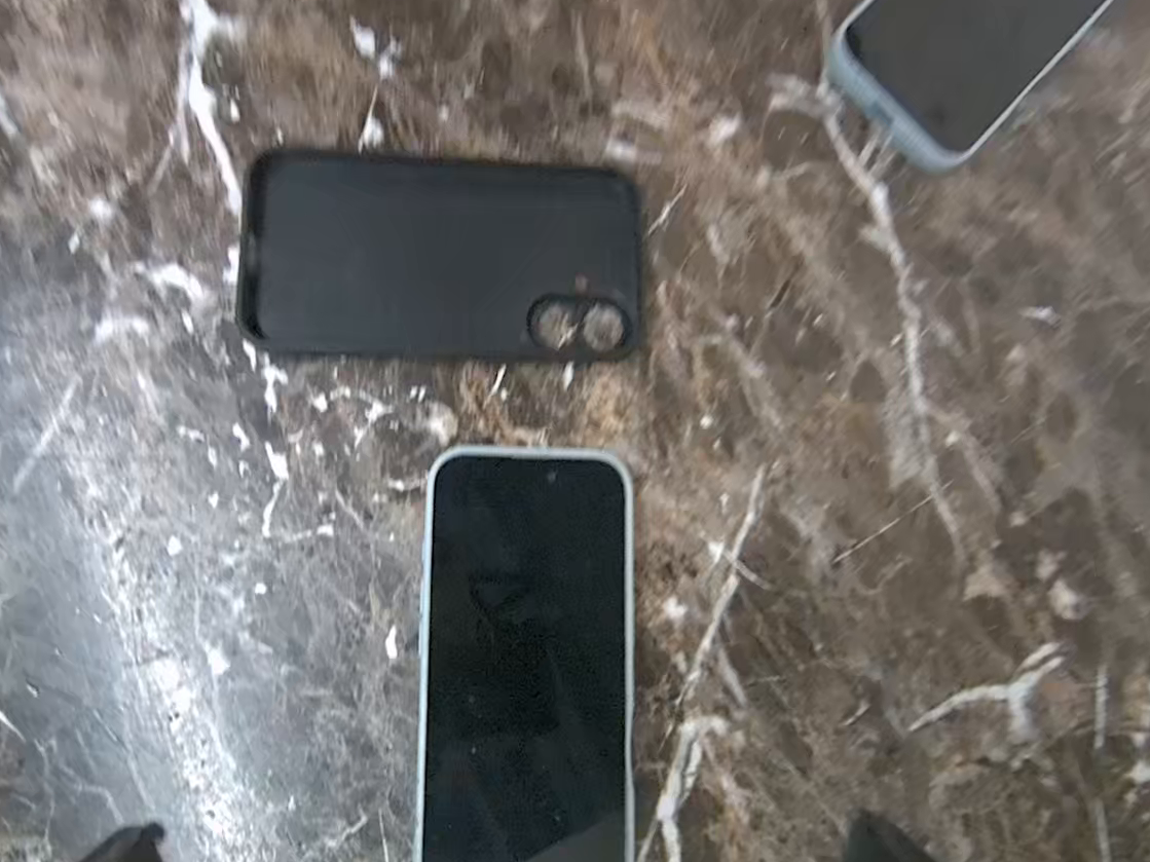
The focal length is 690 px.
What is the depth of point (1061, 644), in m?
0.27
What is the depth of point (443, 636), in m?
0.24
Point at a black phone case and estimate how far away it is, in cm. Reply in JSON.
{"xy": [409, 257], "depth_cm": 26.0}
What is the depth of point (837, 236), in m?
0.28
